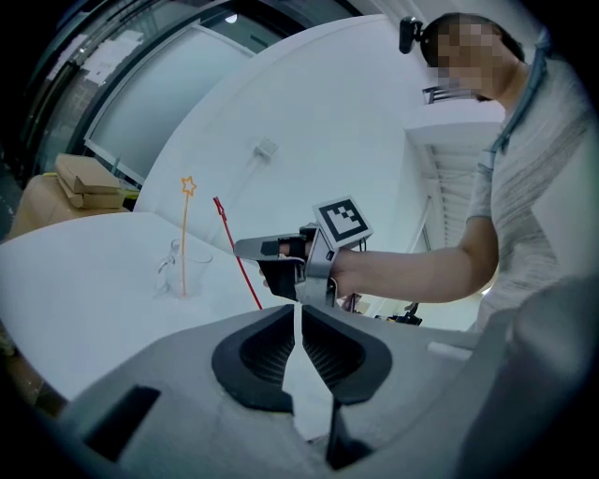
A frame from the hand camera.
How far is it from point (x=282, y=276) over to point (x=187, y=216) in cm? ~55.9 cm
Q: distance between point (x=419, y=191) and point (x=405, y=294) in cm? approx 190.3 cm
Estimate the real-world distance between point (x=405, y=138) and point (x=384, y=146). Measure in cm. ~44.2 cm
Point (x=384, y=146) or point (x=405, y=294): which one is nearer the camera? Point (x=405, y=294) is closer.
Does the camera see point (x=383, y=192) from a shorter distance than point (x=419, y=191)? Yep
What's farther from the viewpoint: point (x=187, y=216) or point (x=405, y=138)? Point (x=405, y=138) is further away.
